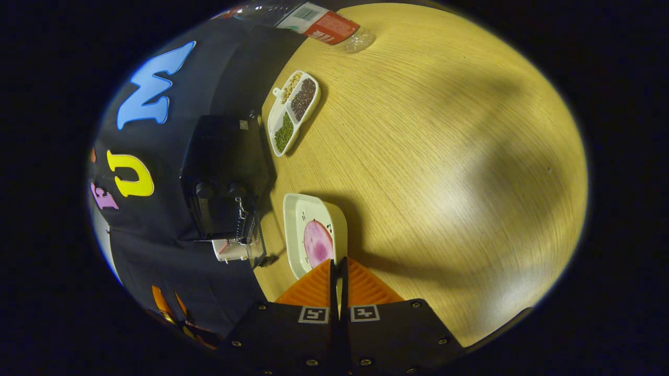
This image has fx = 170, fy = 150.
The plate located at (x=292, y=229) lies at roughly ten inches from the camera.
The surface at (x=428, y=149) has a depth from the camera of four inches.
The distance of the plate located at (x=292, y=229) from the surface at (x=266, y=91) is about nineteen inches.
